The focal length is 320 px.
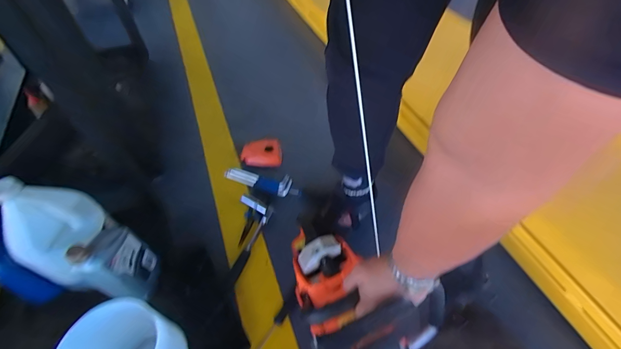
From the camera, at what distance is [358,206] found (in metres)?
0.826

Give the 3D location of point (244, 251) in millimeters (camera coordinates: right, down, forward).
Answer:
(-171, 200, 823)

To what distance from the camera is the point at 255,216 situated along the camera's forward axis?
0.906 metres

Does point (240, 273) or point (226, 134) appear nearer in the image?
point (240, 273)

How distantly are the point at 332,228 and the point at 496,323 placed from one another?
1.341ft

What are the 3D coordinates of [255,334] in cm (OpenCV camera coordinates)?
(-12.1, 35.0, 69.2)

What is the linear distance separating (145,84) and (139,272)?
0.938 metres

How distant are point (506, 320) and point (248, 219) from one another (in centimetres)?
66.0

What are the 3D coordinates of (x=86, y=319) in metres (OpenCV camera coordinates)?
(-0.363, 0.235, 0.513)

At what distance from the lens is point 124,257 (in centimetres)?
62.0

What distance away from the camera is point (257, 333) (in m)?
0.695

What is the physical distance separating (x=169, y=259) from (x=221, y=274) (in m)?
0.134

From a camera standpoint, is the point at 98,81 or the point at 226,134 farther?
the point at 226,134

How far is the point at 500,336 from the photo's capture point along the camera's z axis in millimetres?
662

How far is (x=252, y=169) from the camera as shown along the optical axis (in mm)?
1011

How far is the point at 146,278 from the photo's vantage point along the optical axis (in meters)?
0.681

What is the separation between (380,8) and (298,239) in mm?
580

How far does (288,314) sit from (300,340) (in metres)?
0.063

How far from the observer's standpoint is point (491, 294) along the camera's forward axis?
0.731 meters

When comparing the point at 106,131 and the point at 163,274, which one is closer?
the point at 163,274

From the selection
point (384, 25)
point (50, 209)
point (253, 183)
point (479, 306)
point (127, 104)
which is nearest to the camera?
point (384, 25)

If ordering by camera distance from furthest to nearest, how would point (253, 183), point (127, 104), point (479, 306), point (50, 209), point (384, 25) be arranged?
point (127, 104) > point (253, 183) > point (479, 306) > point (50, 209) > point (384, 25)

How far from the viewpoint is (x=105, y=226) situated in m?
0.662
